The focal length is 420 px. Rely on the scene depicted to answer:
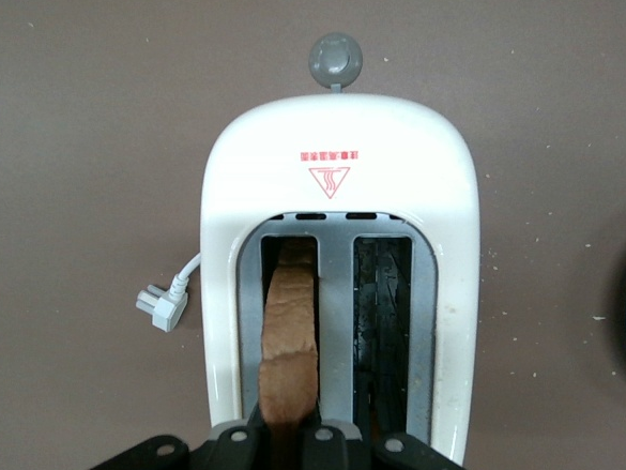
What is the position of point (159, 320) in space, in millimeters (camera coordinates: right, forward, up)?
(-126, 339, -70)

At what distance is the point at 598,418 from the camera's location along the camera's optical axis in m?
0.343

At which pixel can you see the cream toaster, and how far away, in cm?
(333, 146), 17.2 cm

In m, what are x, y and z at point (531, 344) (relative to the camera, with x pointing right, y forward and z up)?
(0.181, 0.339, -0.091)

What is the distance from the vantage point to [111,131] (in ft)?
1.132

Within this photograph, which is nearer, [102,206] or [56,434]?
[102,206]

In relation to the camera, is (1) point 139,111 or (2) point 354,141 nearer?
(2) point 354,141

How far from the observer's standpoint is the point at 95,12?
33.2cm

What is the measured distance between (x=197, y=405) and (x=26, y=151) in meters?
0.267

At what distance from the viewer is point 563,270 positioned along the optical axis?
1.076 feet

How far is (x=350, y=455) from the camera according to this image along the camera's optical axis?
0.371 ft

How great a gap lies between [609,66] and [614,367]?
237mm

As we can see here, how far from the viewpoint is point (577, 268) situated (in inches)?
12.85

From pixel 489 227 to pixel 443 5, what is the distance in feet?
0.559

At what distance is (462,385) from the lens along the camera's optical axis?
0.186 meters

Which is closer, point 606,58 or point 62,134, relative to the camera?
point 606,58

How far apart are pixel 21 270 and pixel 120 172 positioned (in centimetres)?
13.3

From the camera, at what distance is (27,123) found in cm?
35.1
